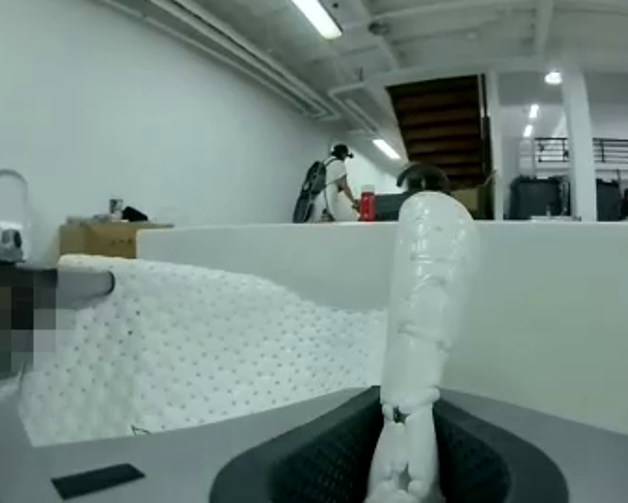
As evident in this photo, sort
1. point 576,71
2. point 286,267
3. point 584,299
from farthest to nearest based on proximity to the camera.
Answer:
point 576,71
point 286,267
point 584,299

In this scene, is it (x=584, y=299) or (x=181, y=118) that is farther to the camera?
(x=181, y=118)

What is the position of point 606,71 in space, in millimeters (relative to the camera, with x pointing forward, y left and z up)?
(1642, -2995, 2065)

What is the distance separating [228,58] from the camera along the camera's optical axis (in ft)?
8.98

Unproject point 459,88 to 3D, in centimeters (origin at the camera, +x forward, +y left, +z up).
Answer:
(302.1, -176.8, 218.3)

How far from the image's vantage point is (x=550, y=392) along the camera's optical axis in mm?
239

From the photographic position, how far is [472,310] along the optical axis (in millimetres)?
295

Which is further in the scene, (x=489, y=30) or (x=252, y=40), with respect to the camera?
(x=252, y=40)

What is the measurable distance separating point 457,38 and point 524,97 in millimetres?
1262

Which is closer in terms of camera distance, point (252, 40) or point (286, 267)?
point (286, 267)

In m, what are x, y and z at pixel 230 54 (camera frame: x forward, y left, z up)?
(2.742, 1.003, 2.034)

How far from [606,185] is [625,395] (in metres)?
3.23

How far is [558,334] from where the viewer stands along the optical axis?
0.23 meters

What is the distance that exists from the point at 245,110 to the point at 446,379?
3551 mm

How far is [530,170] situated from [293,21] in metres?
3.44

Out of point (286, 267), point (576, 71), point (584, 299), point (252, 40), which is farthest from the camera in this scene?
point (252, 40)

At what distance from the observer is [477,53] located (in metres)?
2.42

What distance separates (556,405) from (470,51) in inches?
142.34

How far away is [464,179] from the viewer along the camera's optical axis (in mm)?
3980

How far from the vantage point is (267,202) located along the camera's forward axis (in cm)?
360.5

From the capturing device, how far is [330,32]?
2256 mm

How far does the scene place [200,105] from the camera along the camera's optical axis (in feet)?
9.08

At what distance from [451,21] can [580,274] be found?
3.19 m
